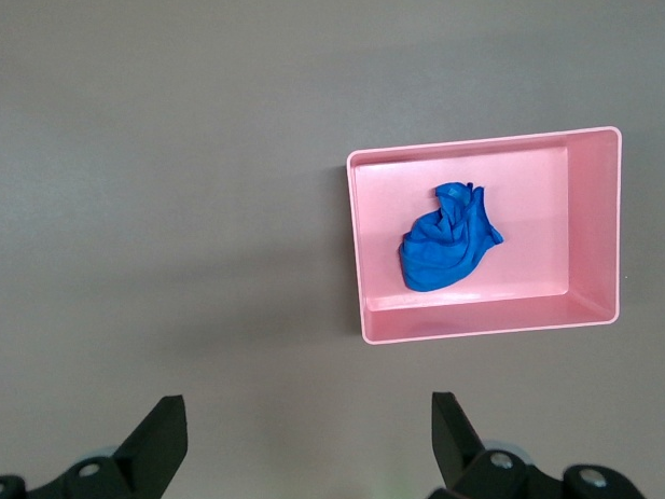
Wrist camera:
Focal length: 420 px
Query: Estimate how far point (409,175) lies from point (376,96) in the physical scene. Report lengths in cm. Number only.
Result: 11.6
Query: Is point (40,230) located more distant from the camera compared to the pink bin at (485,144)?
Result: yep
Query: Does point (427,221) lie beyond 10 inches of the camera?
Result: yep
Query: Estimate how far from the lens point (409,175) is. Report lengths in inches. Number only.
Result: 23.1
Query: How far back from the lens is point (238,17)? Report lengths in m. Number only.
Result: 0.558
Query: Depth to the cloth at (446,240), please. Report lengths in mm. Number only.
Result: 578
